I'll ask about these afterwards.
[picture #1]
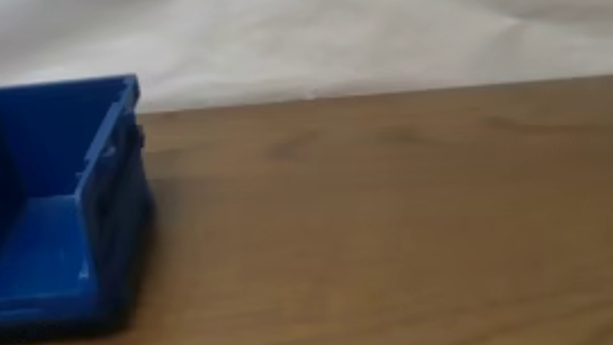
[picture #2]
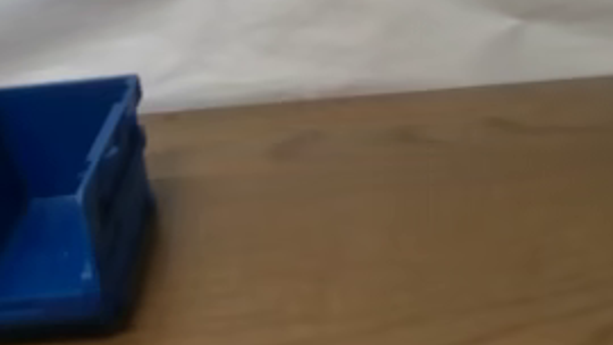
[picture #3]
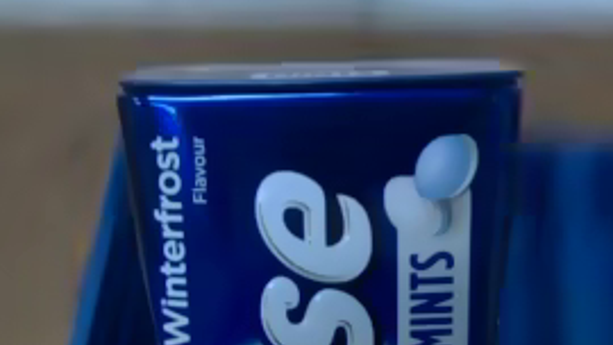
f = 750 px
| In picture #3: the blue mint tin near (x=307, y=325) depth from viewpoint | 69 mm |
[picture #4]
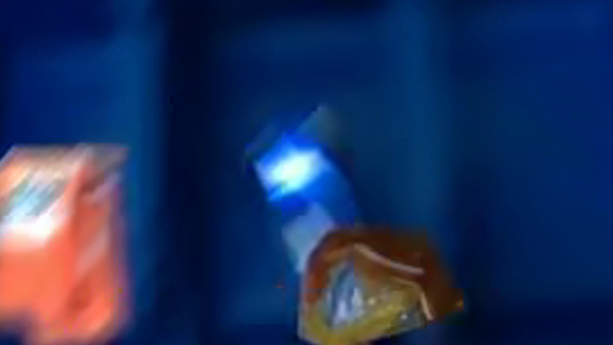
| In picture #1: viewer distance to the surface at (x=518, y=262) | 406 mm |
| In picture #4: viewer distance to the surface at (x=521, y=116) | 322 mm |
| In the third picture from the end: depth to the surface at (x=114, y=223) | 397 mm |
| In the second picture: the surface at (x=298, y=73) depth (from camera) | 612 mm |
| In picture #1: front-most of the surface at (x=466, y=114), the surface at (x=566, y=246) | the surface at (x=566, y=246) |
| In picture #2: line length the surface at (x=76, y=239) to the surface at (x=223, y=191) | 100 mm |
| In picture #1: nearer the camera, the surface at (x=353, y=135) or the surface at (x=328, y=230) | the surface at (x=328, y=230) |
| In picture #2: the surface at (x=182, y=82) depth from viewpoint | 611 mm |
